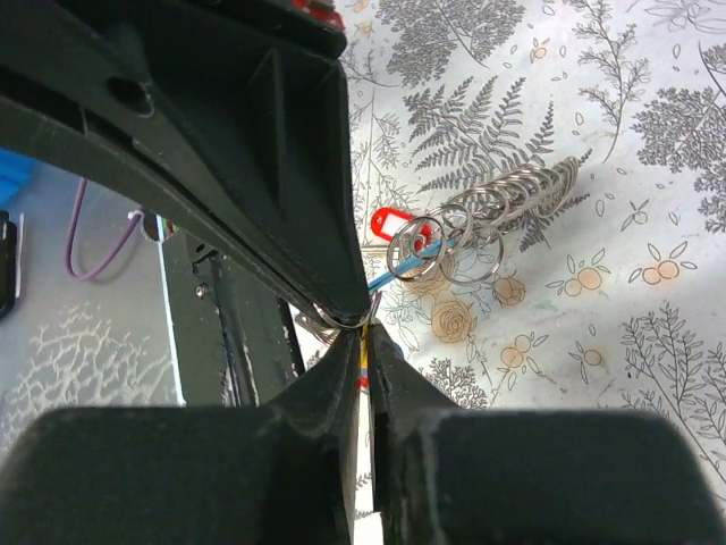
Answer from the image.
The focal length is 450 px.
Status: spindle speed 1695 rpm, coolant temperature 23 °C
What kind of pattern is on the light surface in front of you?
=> It has a botanical pattern of ferns, leafy sprigs and round orange-tan flowers or fruit.
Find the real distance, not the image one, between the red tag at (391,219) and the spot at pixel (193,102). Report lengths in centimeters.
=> 21.0 cm.
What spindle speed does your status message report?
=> The status message reports a spindle speed of 1695 rpm.
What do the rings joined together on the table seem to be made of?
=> Shiny metal
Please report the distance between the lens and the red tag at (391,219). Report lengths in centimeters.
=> 31.5 cm.
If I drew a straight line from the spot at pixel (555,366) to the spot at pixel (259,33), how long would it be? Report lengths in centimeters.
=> 21.2 cm.
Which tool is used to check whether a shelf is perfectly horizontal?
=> A spirit level
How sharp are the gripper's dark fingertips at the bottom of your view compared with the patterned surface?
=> The fingertips at the bottom look blurrier than the patterned surface.
